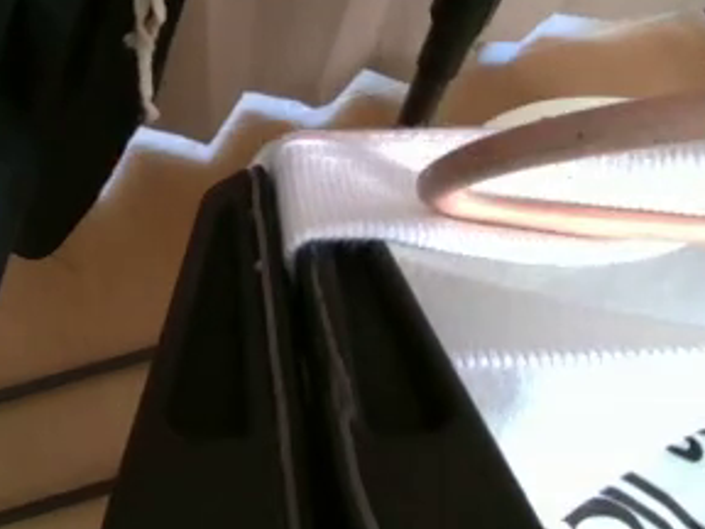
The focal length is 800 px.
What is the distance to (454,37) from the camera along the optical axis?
465mm

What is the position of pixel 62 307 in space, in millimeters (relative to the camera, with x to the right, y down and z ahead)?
(-428, 64, 1129)

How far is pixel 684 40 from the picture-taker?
5.086ft

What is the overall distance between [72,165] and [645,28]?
4.430 ft

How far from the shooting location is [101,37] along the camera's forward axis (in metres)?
0.363

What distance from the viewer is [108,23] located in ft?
1.172

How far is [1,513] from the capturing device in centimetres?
100.5

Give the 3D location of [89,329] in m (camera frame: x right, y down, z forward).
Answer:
(-0.384, 0.095, 1.123)

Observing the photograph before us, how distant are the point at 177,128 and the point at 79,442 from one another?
50.9 centimetres

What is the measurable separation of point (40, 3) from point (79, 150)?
210mm

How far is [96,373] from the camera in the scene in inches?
43.46

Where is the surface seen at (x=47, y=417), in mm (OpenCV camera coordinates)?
(-424, 215, 1066)

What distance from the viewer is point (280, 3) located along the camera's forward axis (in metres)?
1.058

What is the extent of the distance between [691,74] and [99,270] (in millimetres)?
1095

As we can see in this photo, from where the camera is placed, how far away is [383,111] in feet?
4.444

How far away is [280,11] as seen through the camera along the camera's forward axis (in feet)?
3.522

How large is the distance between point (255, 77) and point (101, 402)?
1.747 feet
